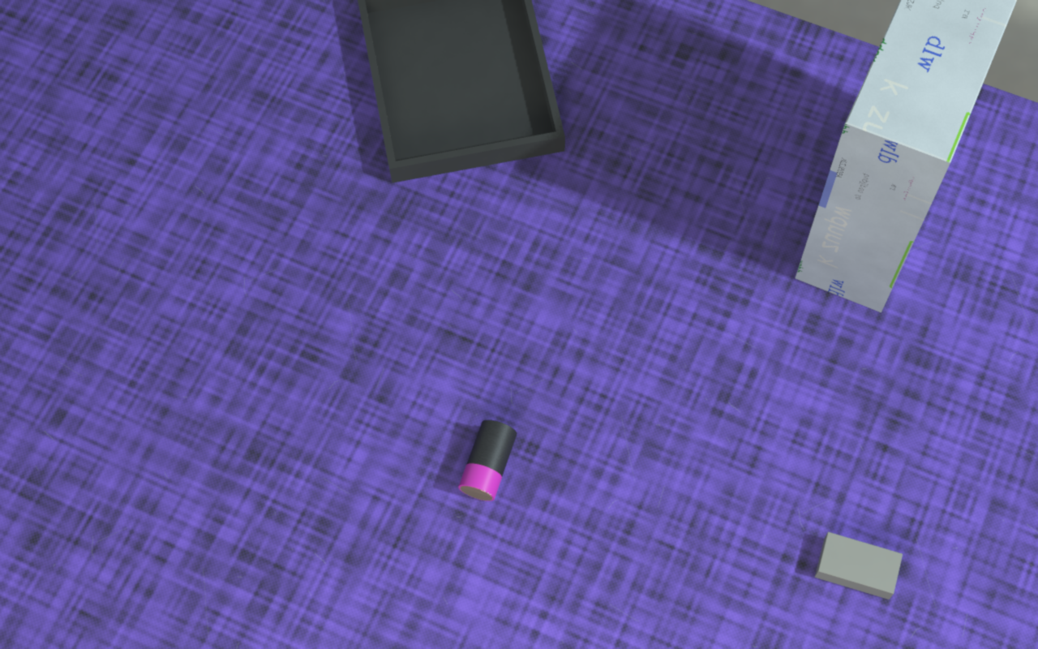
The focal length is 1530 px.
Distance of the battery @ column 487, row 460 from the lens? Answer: 1036 mm
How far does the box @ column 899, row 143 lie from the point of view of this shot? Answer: 912 mm
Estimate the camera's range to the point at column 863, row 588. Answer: 1013 mm
